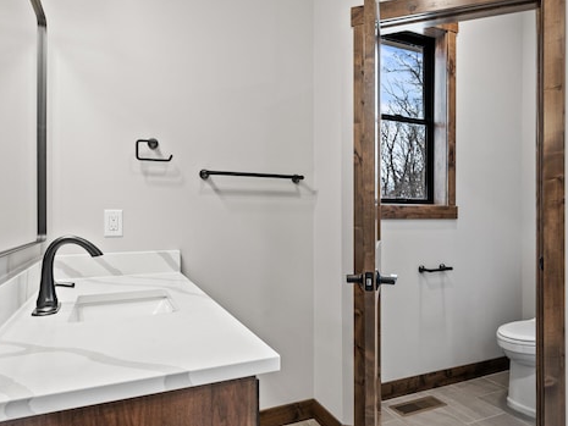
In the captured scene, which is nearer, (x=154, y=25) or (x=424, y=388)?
(x=154, y=25)

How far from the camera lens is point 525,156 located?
9.51 ft

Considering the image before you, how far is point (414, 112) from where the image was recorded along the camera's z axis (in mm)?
2707

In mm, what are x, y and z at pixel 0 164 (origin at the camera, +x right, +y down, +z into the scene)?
(-790, -136, 1150)

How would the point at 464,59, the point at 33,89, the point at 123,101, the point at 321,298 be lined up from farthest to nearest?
the point at 464,59 > the point at 321,298 > the point at 123,101 > the point at 33,89

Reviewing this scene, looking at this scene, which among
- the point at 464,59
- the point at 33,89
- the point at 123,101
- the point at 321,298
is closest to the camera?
the point at 33,89

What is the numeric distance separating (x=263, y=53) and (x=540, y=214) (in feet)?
5.15

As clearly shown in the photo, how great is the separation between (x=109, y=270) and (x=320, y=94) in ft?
4.63

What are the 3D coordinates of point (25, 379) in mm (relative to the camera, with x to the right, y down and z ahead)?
(-439, 282, 695)

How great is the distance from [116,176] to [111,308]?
0.68 meters

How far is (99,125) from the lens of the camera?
1834mm

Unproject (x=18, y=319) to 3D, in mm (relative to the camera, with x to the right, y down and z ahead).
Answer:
(-720, 290, 1116)

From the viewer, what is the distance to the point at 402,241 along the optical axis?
2510mm

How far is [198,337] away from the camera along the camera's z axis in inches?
35.6

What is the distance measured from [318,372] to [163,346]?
1590 mm

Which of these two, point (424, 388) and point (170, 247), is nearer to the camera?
point (170, 247)

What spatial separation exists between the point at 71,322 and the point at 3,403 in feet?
1.62

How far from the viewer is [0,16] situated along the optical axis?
115 cm

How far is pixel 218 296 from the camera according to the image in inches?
81.6

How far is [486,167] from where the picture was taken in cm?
276

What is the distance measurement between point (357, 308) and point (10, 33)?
1.74m

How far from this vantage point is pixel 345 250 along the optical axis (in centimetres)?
204
